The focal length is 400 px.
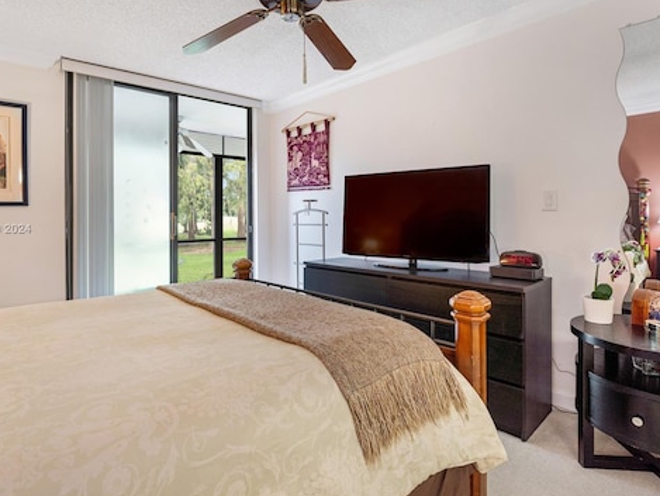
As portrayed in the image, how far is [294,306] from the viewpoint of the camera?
1.68m

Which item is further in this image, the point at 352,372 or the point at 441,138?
the point at 441,138

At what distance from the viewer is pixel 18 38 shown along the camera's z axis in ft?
8.87

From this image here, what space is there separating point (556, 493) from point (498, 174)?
6.08 feet

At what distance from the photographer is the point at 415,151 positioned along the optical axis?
129 inches

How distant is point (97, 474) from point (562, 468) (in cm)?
209

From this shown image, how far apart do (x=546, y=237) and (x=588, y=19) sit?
130 centimetres

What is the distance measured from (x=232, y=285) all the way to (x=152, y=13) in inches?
72.1

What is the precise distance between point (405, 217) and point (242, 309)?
168cm

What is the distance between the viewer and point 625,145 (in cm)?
235

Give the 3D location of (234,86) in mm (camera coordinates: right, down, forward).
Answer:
(-962, -1612, 3907)

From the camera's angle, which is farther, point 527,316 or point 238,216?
point 238,216

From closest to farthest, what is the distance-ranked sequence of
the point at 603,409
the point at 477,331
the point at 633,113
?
the point at 477,331
the point at 603,409
the point at 633,113

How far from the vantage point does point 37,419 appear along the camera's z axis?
817 mm

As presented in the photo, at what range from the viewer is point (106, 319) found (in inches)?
61.9

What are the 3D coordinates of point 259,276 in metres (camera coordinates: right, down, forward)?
(-0.83, 0.33, 4.66)

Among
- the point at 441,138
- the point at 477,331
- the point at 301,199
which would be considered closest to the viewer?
the point at 477,331

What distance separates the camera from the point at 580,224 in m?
2.53

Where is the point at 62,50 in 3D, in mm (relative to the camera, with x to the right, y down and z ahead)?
(-2071, -1531, 2919)

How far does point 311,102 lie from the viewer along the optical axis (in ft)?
13.5

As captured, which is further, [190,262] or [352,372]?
[190,262]

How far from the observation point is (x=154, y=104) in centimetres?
376

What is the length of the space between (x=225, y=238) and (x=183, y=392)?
401 centimetres
